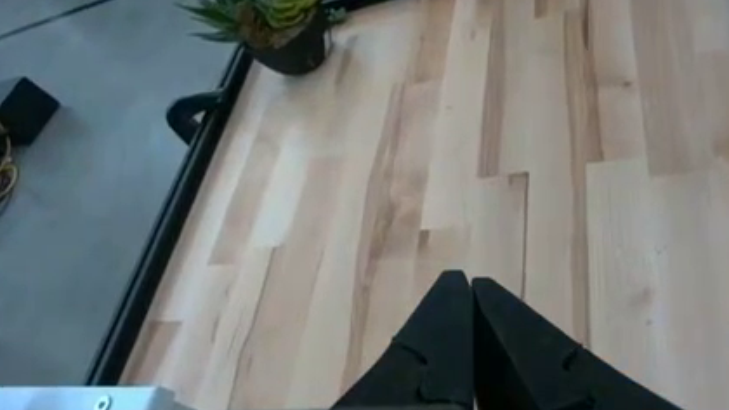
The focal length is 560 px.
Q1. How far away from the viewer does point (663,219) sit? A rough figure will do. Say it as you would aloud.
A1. Thirty-six centimetres.

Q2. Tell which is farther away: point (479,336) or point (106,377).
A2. Point (106,377).

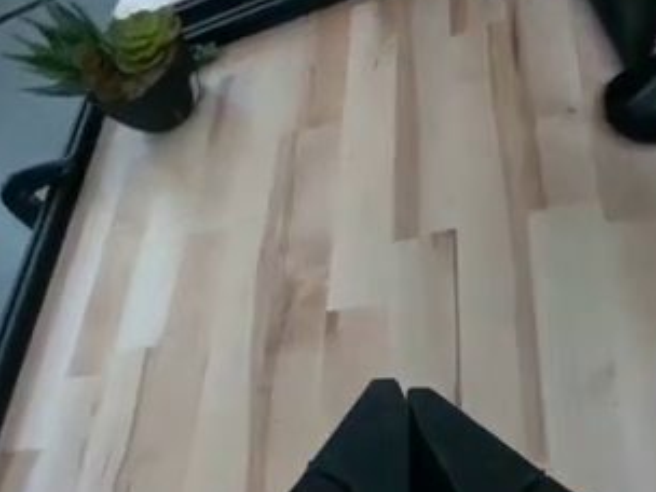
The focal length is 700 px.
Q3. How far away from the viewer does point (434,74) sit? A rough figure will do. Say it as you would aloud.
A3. Fifty-three centimetres.

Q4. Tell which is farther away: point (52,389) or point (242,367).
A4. Point (52,389).

